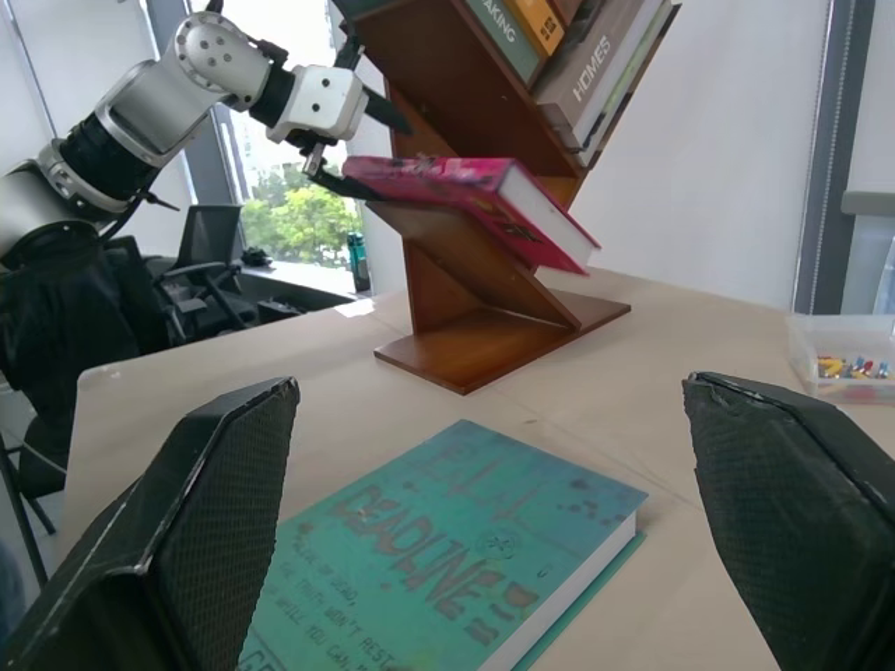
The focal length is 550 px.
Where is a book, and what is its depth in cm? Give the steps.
Pixel: (469, 208)
Edge pixels: (400, 158), (599, 248)
Apparent size = √((599 − 400)² + (248 − 158)²) = 218 px
Real size ≈ 20.1 cm
Depth = focal length × real size ÷ apparent size = 550 × 20.1 ÷ 218 = 50.7 cm
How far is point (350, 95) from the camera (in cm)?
40.1
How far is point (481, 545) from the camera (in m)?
0.298
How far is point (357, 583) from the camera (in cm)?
28.5
